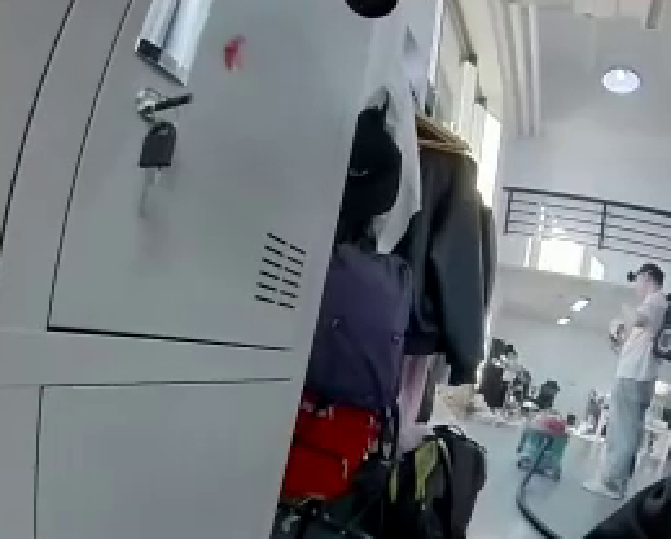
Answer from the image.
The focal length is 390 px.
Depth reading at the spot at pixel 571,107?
233.3 inches.

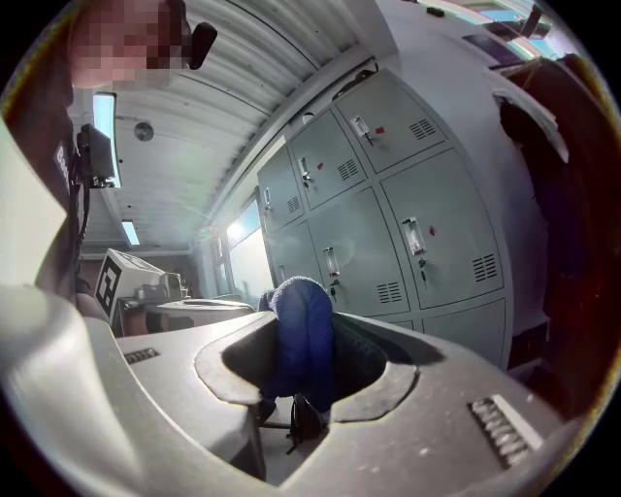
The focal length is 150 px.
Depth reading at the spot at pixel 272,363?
3.1 inches.

